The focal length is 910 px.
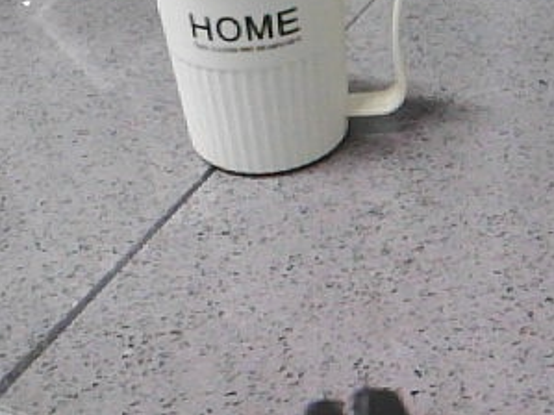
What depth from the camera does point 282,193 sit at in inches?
15.83

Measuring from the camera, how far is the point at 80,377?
0.327 metres

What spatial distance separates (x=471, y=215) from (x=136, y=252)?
0.139m

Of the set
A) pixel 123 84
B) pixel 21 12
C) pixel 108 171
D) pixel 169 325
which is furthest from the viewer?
pixel 21 12

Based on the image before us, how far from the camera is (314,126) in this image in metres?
0.403

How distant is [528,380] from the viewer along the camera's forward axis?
0.981ft

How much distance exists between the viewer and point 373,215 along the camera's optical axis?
0.381m

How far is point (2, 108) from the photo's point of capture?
0.494m

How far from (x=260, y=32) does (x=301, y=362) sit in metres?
0.134

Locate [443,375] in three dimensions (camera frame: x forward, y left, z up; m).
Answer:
(0.305, -0.056, -0.057)

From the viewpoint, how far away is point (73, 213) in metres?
0.408

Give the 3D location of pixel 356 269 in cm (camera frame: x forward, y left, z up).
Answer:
(35.5, -3.1, -2.4)

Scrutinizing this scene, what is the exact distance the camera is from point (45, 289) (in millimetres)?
367

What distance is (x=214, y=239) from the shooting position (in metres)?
0.381

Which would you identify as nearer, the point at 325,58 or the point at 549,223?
the point at 549,223

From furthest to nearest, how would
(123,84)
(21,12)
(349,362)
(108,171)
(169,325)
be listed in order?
(21,12)
(123,84)
(108,171)
(169,325)
(349,362)

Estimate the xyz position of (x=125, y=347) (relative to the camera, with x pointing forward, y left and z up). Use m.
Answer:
(0.336, 0.055, -0.051)

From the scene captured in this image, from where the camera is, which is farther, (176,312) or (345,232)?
(345,232)

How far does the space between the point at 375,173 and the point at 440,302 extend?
0.091 meters

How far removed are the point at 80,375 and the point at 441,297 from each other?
0.133 meters

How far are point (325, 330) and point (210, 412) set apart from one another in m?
0.052

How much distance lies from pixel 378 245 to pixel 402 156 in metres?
0.065

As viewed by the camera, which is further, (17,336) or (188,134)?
(188,134)
